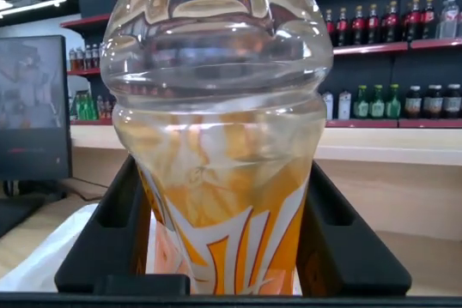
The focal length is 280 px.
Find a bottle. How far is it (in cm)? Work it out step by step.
Pixel: (377, 106)
Opposite edges: (377, 85), (377, 118)
Apparent span = 118 - 85 = 33 px
True span ~ 20.7 cm
Distance = focal length * true span / apparent span = 280 * 20.7 / 33 = 175.6 cm
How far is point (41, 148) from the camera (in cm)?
55.7
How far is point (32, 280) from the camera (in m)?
0.250
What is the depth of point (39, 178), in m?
0.560
